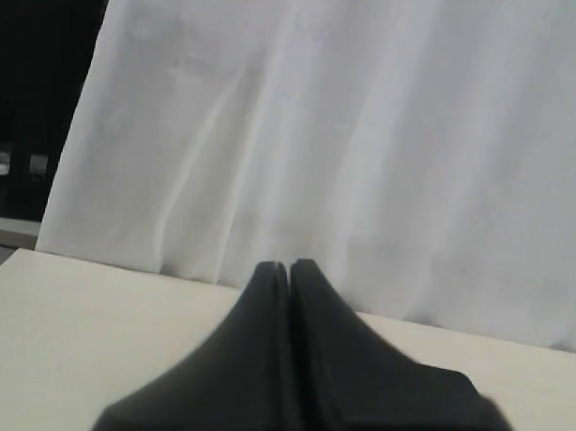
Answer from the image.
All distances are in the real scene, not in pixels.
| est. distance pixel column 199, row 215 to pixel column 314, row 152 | 0.190 meters |
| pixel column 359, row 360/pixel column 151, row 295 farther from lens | Pixel column 151, row 295 |
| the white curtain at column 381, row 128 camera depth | 0.661 meters |
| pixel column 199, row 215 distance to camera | 0.667 meters |
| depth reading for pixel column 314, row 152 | 0.661 meters |
